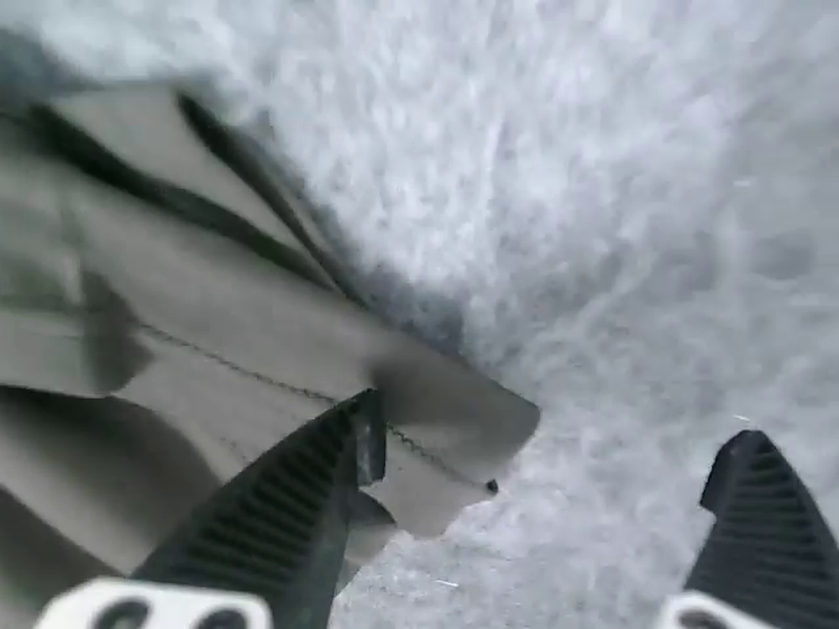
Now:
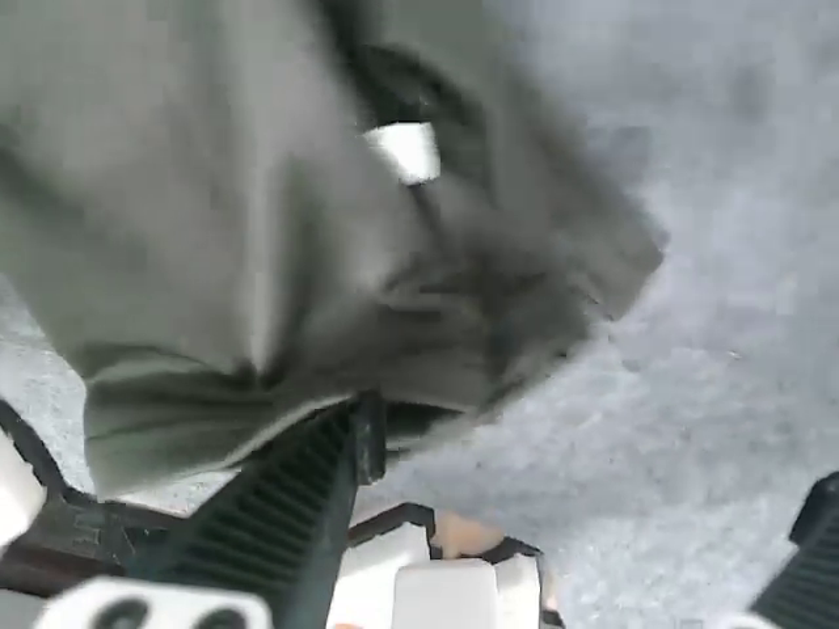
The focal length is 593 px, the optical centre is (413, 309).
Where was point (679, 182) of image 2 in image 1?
hidden
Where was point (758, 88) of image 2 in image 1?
[456, 342]
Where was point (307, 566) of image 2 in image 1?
on the gripper
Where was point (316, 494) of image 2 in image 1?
on the gripper
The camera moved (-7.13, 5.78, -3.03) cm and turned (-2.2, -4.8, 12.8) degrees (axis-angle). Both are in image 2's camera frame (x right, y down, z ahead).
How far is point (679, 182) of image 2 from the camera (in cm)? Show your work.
In image 1: hidden, so can't triangulate
Estimated depth ≈ 17.5 cm
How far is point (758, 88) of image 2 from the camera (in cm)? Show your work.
In image 1: (456, 342)
Lens distortion: small
Corrected for the turn = (456, 342) rotated by (2.2, 4.8, -12.8) degrees = (510, 304)
Shift in x = 510 - 758 = -248 px
Pixels from centre = 510 - 413 = 97 px
Depth = (focal length * move right - pixels from centre * move ahead) / shift = (593 * (-7.13) - 97 * (-3.03)) / (-248) = (-4228.09 - (-293.91)) / (-248) = -3934.18 / (-248) = 15.9 cm
